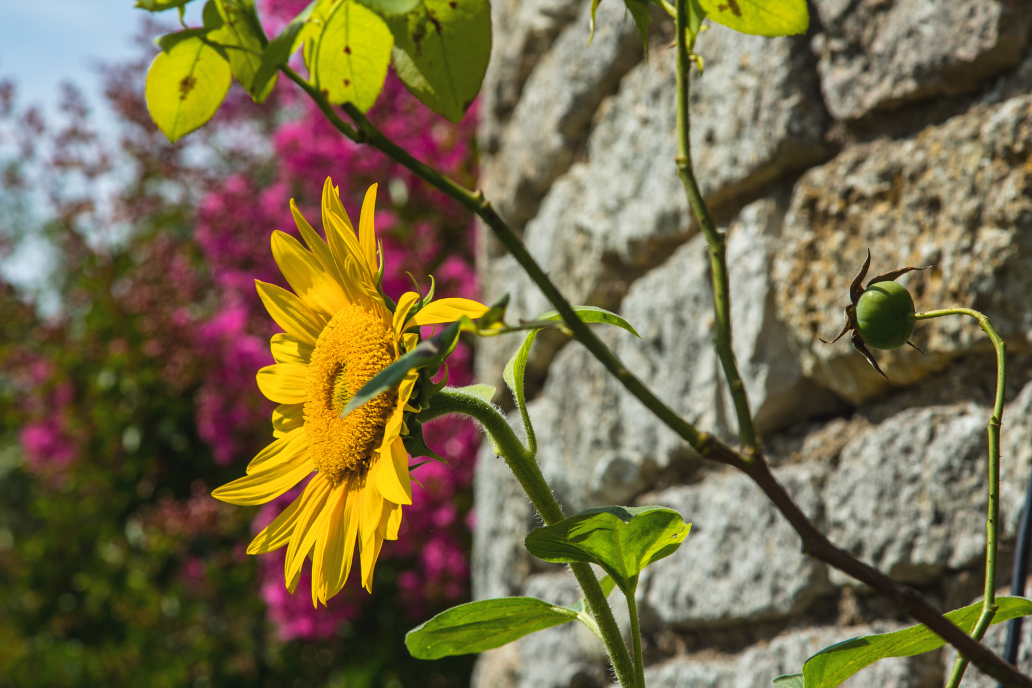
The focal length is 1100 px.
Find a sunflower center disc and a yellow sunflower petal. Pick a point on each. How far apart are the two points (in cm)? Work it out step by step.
Sunflower center disc: pixel (337, 384), depth ≈ 35.6 cm
Yellow sunflower petal: pixel (336, 546), depth ≈ 35.9 cm
Offset in the image plane ≈ 5.3 cm
Depth offset = 35.9 - 35.6 = 0.3 cm
Straight-line distance = √(offset in the image plane² + depth offset²) = √(5.3² + 0.3²) = 5.3 cm
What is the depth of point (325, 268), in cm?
37.8
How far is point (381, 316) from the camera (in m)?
0.350
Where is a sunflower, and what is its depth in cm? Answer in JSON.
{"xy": [321, 392], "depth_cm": 36.0}
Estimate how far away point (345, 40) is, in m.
0.281
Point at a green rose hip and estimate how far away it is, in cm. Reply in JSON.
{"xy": [878, 313], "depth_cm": 31.1}
